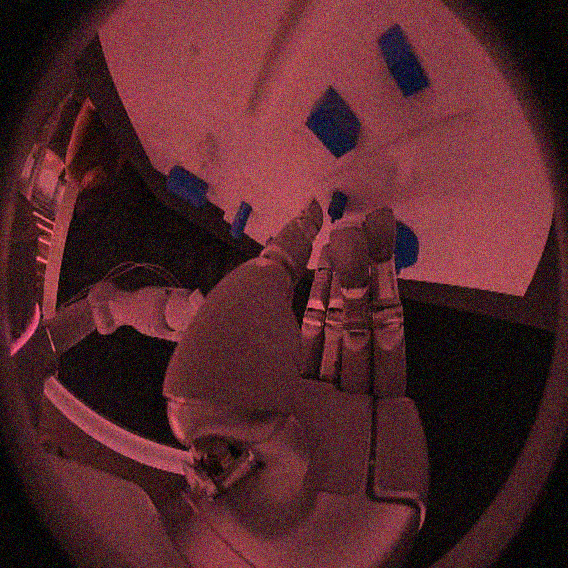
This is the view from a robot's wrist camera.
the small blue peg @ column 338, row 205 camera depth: 12.2 centimetres
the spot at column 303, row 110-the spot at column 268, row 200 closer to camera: The spot at column 303, row 110
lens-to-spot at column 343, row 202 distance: 12.3 centimetres
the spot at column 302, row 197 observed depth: 15.2 centimetres
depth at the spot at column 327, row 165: 9.7 centimetres
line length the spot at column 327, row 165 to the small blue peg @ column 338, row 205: 3.2 centimetres
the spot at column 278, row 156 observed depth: 11.4 centimetres
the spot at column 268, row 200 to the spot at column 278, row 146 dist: 7.4 centimetres
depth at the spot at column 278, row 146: 9.6 centimetres
